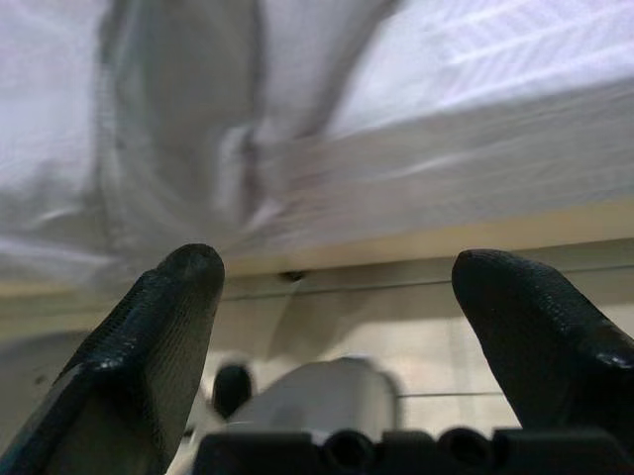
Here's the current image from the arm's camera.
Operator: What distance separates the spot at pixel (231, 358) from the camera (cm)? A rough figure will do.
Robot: 71 cm.
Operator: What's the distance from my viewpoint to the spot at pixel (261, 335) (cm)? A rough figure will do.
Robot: 71 cm.
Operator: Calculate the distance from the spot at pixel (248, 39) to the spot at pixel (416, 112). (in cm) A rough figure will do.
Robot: 14 cm.
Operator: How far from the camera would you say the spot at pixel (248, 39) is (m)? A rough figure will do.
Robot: 0.30 m.
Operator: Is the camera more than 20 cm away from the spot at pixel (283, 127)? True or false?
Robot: True.
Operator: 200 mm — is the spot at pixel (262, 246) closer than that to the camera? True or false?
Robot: False.
